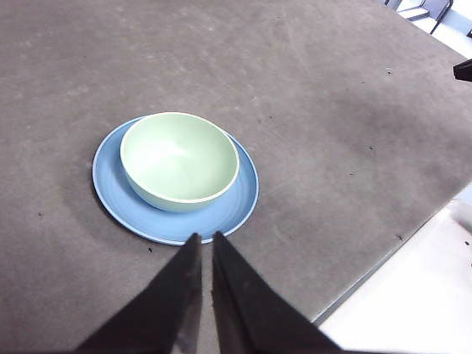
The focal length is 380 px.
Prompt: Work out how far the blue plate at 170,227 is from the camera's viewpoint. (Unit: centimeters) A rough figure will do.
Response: 43 cm

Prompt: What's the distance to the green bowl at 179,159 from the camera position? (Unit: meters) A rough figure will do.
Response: 0.50 m

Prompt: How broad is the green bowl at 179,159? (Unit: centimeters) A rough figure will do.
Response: 14 cm

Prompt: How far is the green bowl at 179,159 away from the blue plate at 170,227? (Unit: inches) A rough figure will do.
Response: 4 in

